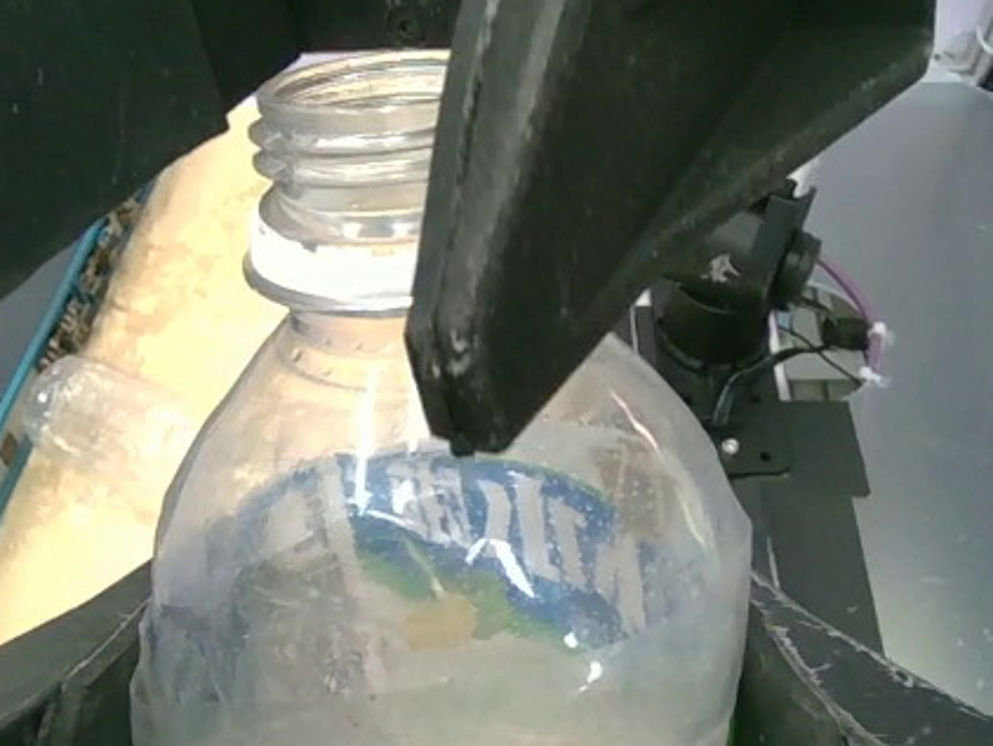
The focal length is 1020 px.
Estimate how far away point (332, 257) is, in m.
0.093
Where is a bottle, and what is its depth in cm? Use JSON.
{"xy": [443, 627], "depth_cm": 8.8}
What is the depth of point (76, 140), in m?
0.116
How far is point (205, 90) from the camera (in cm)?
13.4
